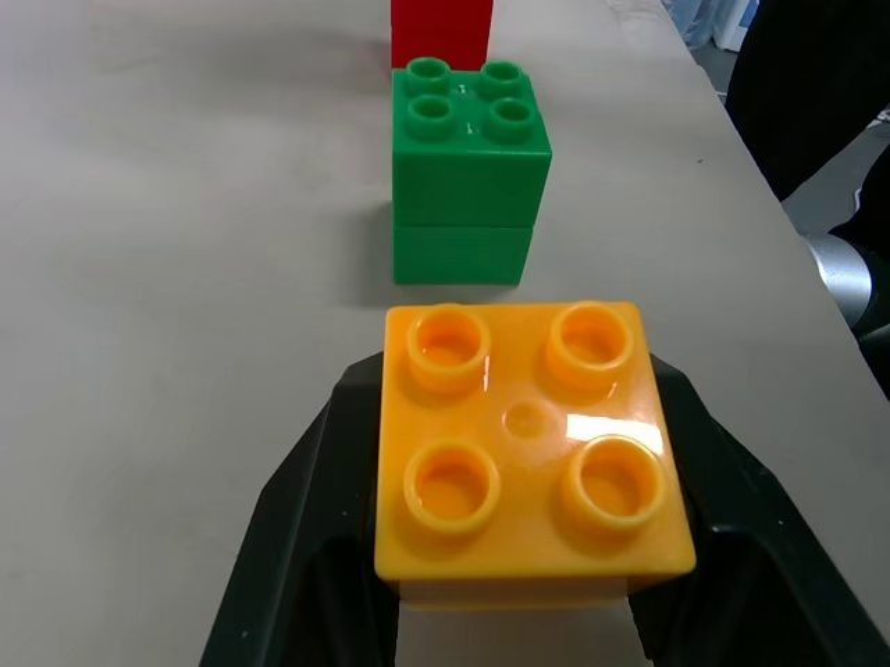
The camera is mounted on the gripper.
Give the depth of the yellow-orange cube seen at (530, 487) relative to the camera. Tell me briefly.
It's about 6.2 centimetres away.
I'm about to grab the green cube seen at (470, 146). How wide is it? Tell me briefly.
That'd be about 3.1 centimetres.
